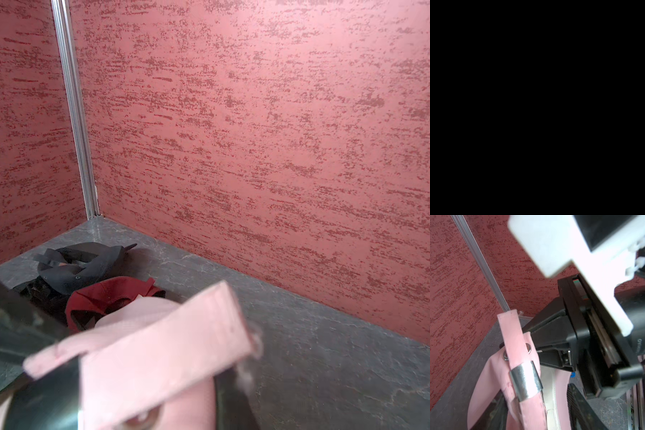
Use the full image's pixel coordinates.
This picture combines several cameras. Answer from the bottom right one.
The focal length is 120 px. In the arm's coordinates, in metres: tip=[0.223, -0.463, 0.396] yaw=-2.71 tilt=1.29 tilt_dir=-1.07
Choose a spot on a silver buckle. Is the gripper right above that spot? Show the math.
Silver buckle: pixel (525, 383)
Going straight down, the gripper lands at: (538, 390)
Offset right in the image: about -0.004 m
Offset up in the image: about -0.002 m
Image right, in the arm's axes = (cos(yaw), sin(yaw)) = (cos(-2.71), sin(-2.71)) = (-0.908, -0.418)
Image up, in the arm's axes = (-sin(yaw), cos(yaw)) = (0.418, -0.908)
Move = offset right * image right + offset up * image up = -0.004 * (-0.908, -0.418) + (-0.002) * (0.418, -0.908) = (0.003, 0.003) m
Target = tip + move = (0.223, -0.463) + (0.003, 0.003) = (0.226, -0.460) m
Length of the move = sqrt(0.003^2 + 0.003^2) = 0.004 m
Lined up (within 0.02 m)? 0.004 < 0.02, so yes
